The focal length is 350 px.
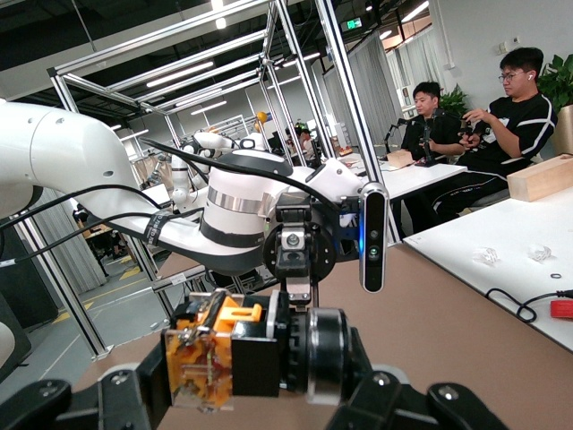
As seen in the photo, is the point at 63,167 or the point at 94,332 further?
the point at 94,332

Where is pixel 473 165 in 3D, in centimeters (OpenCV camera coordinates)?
(119.8, -33.3, 223.7)

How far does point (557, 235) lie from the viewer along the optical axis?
973 millimetres

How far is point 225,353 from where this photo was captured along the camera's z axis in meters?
0.120

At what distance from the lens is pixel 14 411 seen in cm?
9.6

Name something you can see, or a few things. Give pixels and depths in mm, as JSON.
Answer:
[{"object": "switch", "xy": [219, 354], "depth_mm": 121}]

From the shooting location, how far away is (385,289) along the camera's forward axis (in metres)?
1.012

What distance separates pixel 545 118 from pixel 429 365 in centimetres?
205.2

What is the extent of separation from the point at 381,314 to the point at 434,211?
1.499 meters

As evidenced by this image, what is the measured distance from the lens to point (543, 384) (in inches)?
22.36

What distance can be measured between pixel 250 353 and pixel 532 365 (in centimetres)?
69.5

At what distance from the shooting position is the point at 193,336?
0.121m

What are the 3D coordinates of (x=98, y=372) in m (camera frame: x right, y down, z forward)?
(-0.621, 0.509, 1.123)

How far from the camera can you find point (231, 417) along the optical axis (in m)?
0.738

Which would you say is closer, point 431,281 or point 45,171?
point 45,171

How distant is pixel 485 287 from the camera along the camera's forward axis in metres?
0.864

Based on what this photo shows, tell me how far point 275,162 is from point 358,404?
0.294 metres

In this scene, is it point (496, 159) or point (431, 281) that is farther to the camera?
point (496, 159)
